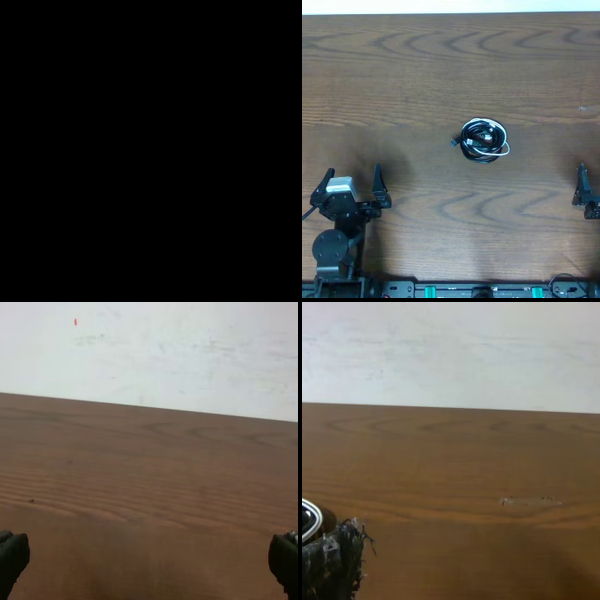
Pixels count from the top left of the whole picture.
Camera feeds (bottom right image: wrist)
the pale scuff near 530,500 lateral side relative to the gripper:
Right.
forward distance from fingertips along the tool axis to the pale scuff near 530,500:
22.9 centimeters.
